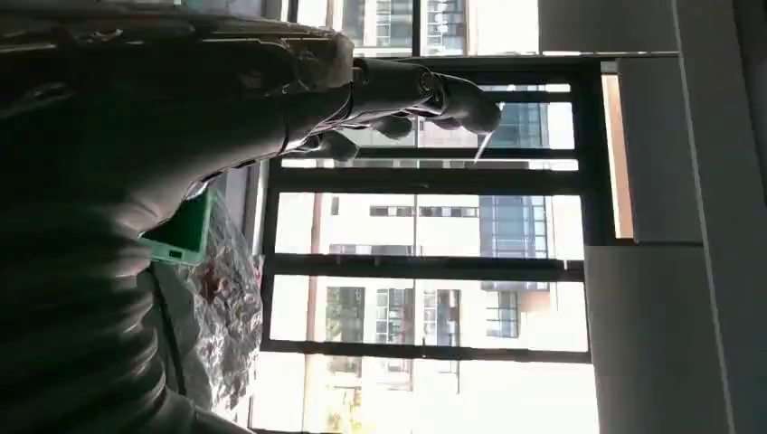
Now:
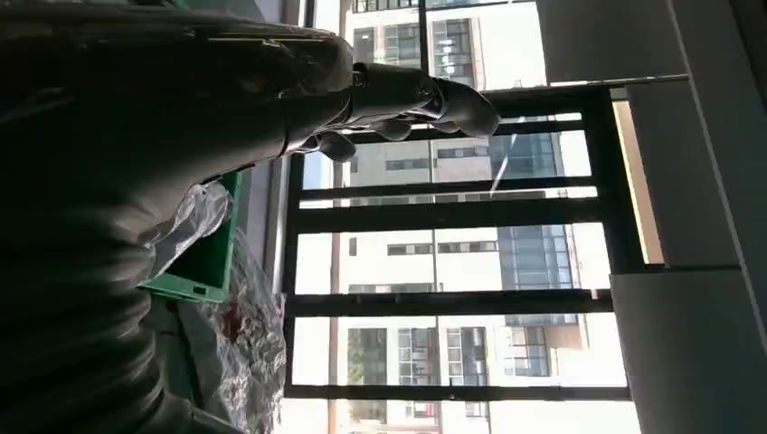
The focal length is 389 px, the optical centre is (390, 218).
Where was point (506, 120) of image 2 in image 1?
[495, 88]
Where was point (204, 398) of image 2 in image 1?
[181, 356]
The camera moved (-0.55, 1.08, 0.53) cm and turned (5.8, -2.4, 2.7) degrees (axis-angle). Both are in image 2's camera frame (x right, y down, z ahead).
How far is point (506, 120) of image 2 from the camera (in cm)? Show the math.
In image 1: (495, 88)
Lens distortion: small
With the camera's turn undone = (495, 88) rotated by (-5.8, 2.4, -2.7) degrees = (504, 124)
Parallax in y = 124 - 120 = 4 px, too small to triangulate
Estimated depth ~ 159.5 cm
